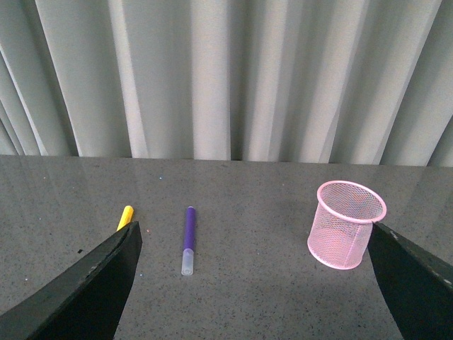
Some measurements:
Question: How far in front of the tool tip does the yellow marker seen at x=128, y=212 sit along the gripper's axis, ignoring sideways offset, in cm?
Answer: Estimated 30.3 cm.

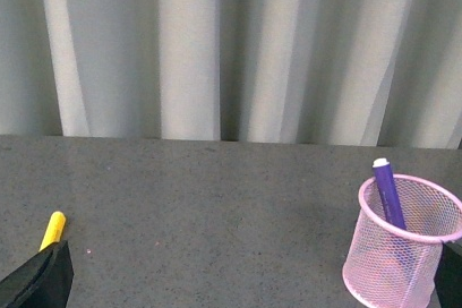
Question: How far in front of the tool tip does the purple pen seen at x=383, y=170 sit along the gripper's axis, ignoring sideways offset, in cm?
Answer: Estimated 25.7 cm.

